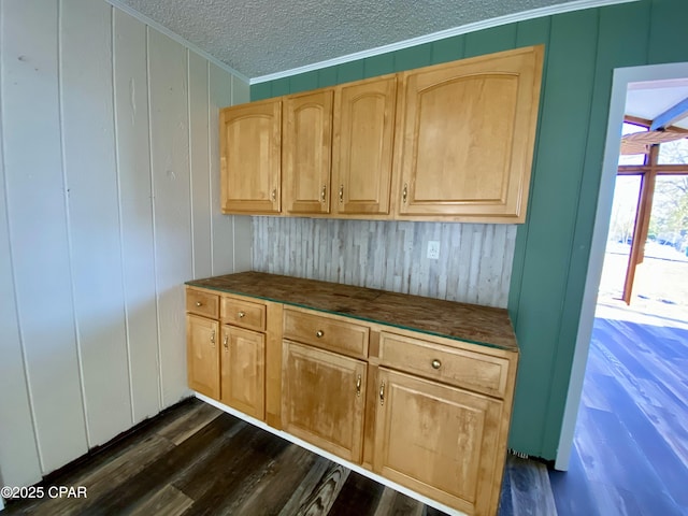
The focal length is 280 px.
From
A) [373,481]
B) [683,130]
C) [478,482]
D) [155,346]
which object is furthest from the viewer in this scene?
[683,130]

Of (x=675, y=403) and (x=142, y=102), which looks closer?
(x=142, y=102)

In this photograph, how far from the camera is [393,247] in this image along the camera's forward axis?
1845mm

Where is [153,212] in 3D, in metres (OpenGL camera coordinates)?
(-1.20, 0.29, -1.73)

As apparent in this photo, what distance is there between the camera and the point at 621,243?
186 inches

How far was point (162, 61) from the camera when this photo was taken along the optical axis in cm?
170

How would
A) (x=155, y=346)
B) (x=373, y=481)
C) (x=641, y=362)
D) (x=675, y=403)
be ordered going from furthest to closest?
(x=641, y=362), (x=675, y=403), (x=155, y=346), (x=373, y=481)

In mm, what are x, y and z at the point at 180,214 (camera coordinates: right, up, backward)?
(-1120, 297, -1881)

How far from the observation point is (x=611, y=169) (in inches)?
54.5

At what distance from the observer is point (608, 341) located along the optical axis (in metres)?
3.32

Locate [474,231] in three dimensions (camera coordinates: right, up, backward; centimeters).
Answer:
(77, 16, -163)

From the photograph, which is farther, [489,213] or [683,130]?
[683,130]

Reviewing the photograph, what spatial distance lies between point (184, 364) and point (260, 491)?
1.05m

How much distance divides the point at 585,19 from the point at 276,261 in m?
2.35

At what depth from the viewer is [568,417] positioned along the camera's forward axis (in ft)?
5.05

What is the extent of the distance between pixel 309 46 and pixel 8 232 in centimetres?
185

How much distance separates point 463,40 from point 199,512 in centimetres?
281

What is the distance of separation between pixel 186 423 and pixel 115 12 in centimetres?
246

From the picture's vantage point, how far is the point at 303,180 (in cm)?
175

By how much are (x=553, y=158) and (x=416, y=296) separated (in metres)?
1.06

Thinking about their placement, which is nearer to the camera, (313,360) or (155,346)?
(313,360)

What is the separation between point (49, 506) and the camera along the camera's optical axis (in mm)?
1271

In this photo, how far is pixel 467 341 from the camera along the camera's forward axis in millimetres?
1140
